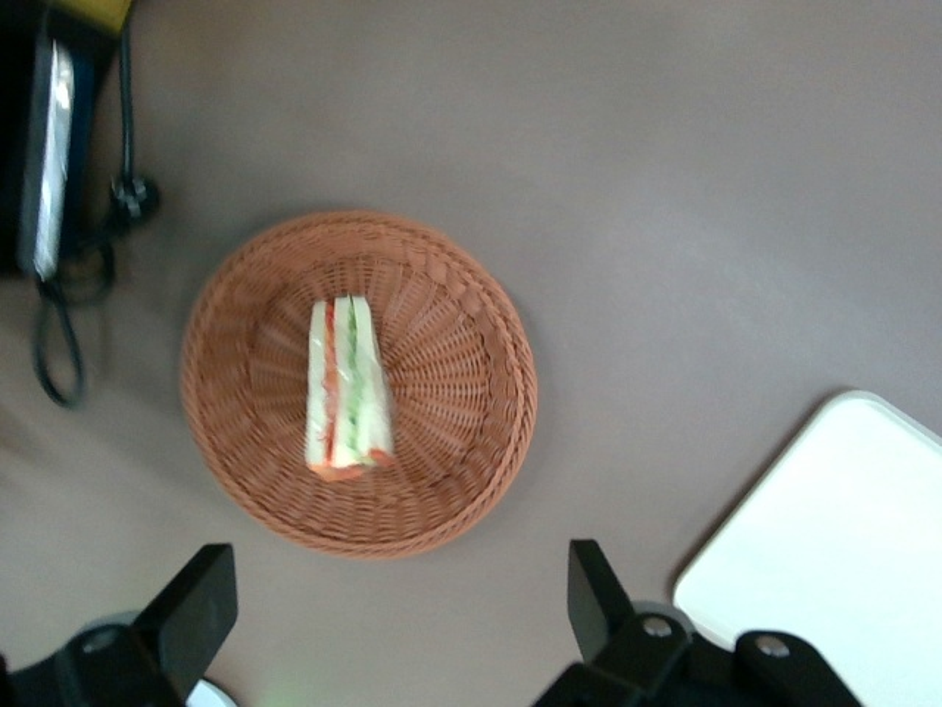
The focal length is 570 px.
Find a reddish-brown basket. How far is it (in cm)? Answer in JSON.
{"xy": [479, 457], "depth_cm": 50.6}
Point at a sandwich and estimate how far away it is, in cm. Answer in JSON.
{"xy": [345, 385], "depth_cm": 44.1}
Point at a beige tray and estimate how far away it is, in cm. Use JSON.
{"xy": [839, 560], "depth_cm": 52.2}
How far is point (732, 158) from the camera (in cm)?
46.2
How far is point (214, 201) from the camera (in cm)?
49.5
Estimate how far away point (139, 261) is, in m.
0.510
